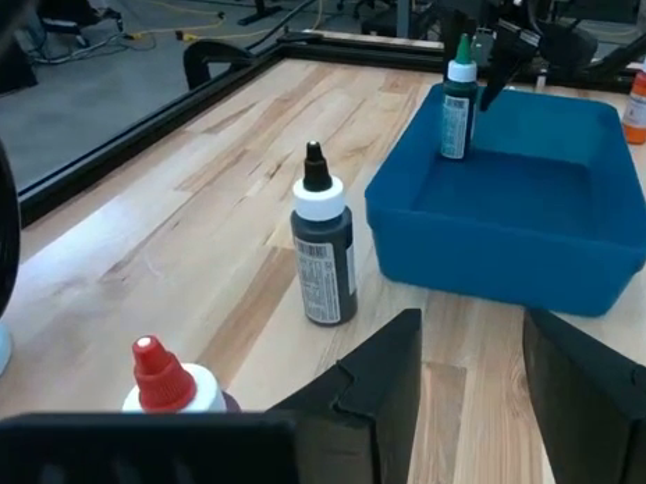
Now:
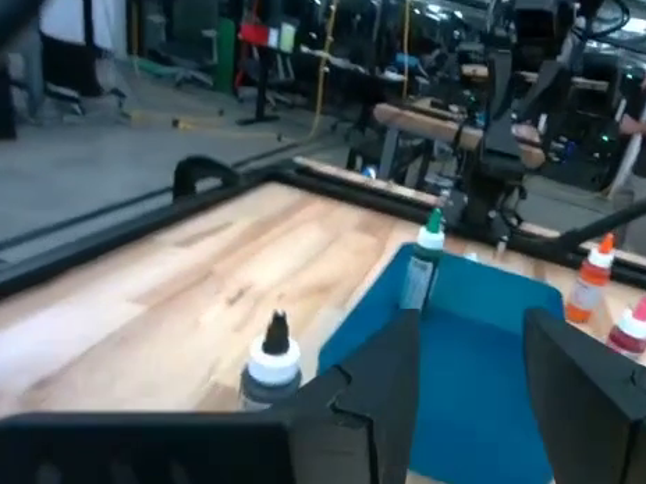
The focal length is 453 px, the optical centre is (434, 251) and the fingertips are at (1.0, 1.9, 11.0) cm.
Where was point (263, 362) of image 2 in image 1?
[307, 197]
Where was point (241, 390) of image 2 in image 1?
[295, 239]
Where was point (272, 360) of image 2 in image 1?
[316, 195]
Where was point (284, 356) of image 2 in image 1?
[328, 190]
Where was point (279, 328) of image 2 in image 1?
[315, 159]
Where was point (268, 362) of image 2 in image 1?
[311, 197]
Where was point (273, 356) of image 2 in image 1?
[316, 192]
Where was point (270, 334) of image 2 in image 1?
[308, 168]
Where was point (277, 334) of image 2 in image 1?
[315, 165]
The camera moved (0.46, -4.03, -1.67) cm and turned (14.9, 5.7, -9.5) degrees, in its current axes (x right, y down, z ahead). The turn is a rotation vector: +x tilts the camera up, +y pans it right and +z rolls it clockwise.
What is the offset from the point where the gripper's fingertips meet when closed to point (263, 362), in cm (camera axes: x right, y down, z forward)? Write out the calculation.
Same point in image 1: (307, 197)
Lens distortion: small
Without the rotation = (307, 197) rotated by (-14.9, -5.7, 9.5) degrees = (259, 290)
Disparity in y = 290 - 362 = -72 px
Pixels from centre = 290 - 251 = 39 px
Depth = (focal length × move down - pixels from centre × move ahead) / disparity = (453 × (-4.03) - 39 × (-1.67)) / (-72) = (-1825.59 - (-65.13)) / (-72) = -1760.46 / (-72) = 24.5 cm
Right of the camera = (x - centre x) × depth / focal length = (263 - 434) × 24.5 / 453 = -9.2 cm
Down from the camera = (y - centre y) × depth / focal length = (362 - 251) × 24.5 / 453 = 6.0 cm
From the fingertips = (right, down, depth) - fingertips = (-9.2, 6.0, 24.5) - (1.0, 1.9, 11.0) = (-10.2, 4.1, 13.5) cm
Would closing now pinch that exact spot? no
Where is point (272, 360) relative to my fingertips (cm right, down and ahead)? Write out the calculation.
Same point in image 1: (316, 195)
Lens distortion: small
Without the rotation = (316, 195) rotated by (-14.9, -5.7, 9.5) degrees = (268, 290)
Disparity in y = 290 - 360 = -70 px
Pixels from centre = 290 - 251 = 39 px
Depth = (focal length × move down - pixels from centre × move ahead) / disparity = (453 × (-4.03) - 39 × (-1.67)) / (-70) = (-1825.59 - (-65.13)) / (-70) = -1760.46 / (-70) = 25.1 cm
Right of the camera = (x - centre x) × depth / focal length = (272 - 434) × 25.1 / 453 = -9.0 cm
Down from the camera = (y - centre y) × depth / focal length = (360 - 251) × 25.1 / 453 = 6.0 cm
From the fingertips = (right, down, depth) - fingertips = (-9.0, 6.0, 25.1) - (1.0, 1.9, 11.0) = (-10.0, 4.1, 14.1) cm
Would closing now pinch that exact spot? no
